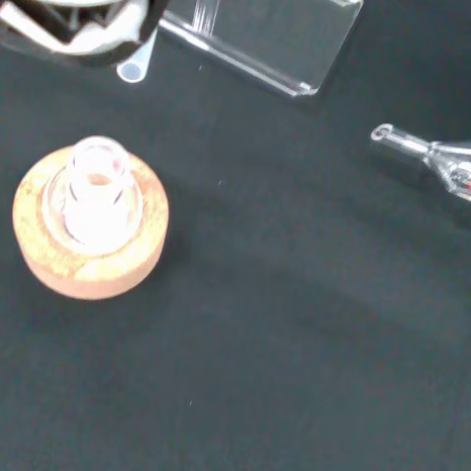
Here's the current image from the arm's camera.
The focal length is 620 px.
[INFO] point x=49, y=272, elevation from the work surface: 2.5 cm
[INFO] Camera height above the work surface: 32.7 cm
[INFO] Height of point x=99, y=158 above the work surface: 6.3 cm
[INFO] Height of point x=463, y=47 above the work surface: 0.0 cm
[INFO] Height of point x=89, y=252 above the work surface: 2.8 cm
